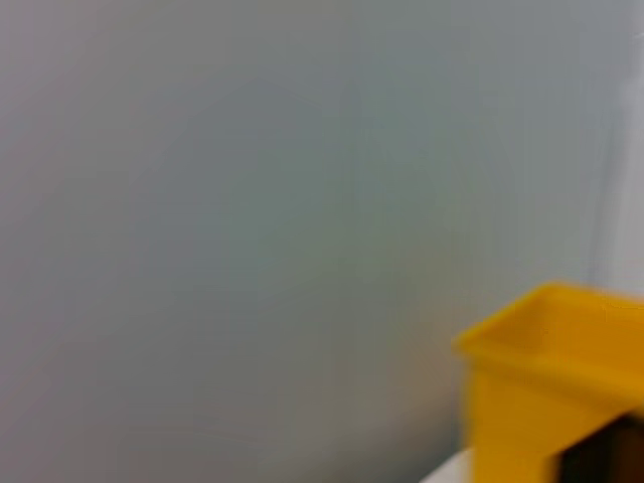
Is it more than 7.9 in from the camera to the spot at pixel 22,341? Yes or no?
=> yes
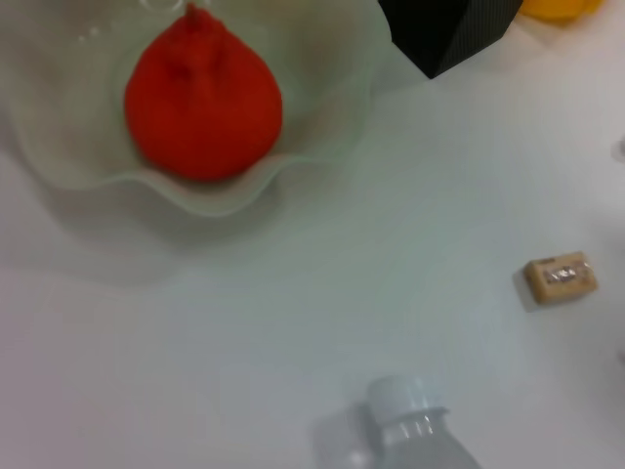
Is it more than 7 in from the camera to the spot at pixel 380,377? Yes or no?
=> yes
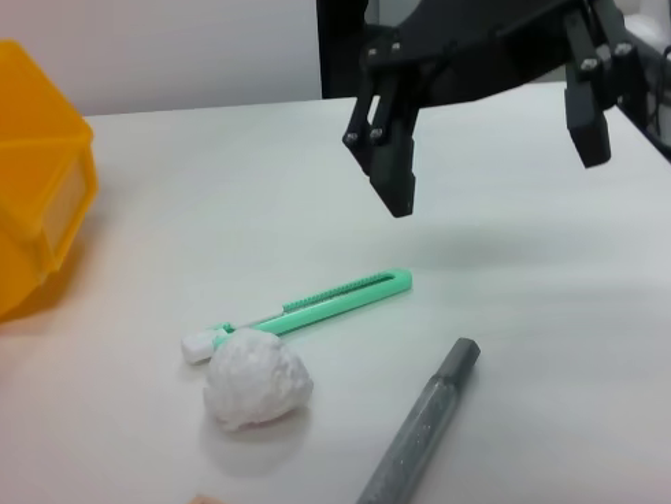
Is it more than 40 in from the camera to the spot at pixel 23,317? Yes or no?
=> no
